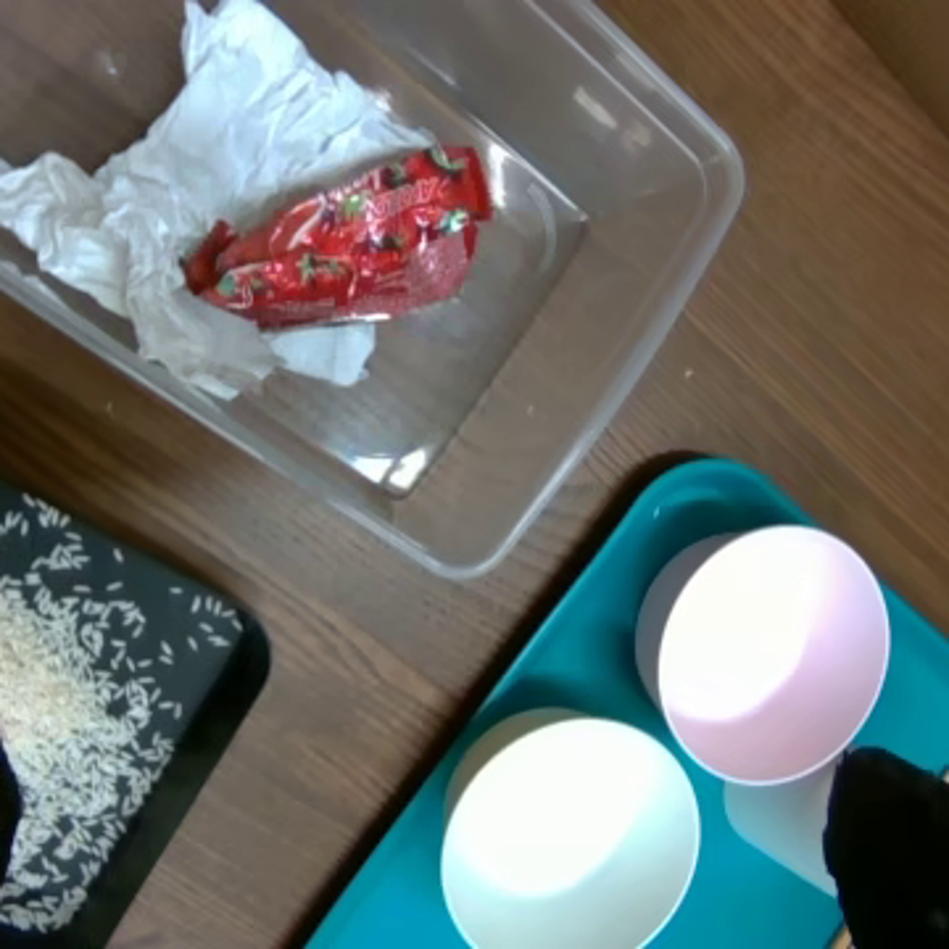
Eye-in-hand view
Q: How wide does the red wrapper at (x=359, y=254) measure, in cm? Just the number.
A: 4.7
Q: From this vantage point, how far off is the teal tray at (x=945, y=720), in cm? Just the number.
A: 47.3
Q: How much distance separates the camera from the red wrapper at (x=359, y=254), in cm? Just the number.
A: 31.0
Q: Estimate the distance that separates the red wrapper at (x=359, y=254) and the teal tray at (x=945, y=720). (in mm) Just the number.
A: 413
